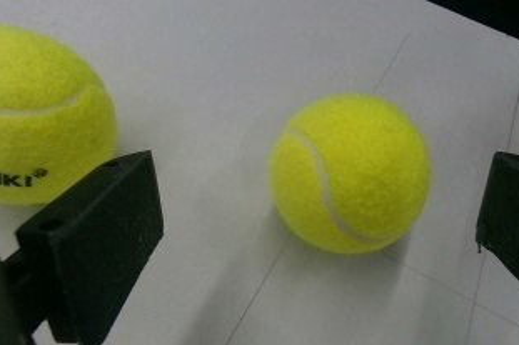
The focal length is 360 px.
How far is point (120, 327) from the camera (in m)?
0.136
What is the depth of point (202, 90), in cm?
21.2
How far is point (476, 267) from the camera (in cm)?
18.3
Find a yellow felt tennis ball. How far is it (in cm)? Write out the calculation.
Pixel: (30, 134)
Endpoints: (30, 32), (30, 202)
Size in pixels = 202 - 32 = 170 px
True size ≈ 6.0 cm
Depth = focal length × true size / size in pixels = 360 × 6.0 / 170 = 12.7 cm
